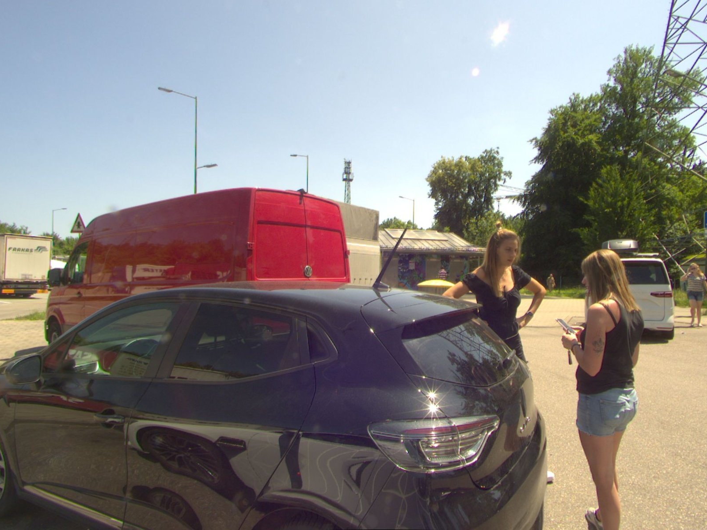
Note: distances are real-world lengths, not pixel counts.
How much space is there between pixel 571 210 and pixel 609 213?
809 inches

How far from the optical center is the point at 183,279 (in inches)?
224

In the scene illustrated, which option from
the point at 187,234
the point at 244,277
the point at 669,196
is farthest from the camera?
the point at 669,196

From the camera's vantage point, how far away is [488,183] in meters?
62.3

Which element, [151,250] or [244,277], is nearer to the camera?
[244,277]

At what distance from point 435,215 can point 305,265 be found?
60556mm

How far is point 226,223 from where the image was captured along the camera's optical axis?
526 centimetres

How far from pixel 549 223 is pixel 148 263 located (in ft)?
161

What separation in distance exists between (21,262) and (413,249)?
82.4 feet

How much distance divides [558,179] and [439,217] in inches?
738

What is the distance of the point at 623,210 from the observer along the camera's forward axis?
30.2 m

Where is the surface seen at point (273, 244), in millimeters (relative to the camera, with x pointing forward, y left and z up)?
(5239, 943, 229)

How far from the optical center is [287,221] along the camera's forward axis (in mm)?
5391

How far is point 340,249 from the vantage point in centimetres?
614

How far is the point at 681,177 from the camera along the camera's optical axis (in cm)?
4960

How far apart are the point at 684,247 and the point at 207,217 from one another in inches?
1903

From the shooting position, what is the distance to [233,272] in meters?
5.05

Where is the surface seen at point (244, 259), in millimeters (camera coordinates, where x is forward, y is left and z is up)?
(5001, 1230, 64)

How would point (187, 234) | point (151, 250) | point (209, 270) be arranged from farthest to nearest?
1. point (151, 250)
2. point (187, 234)
3. point (209, 270)

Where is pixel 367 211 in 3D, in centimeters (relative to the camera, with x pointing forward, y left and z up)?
(930, -32, 109)

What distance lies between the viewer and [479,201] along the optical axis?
64.0 m

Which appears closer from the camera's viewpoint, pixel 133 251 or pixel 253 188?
pixel 253 188

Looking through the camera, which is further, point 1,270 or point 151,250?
point 1,270
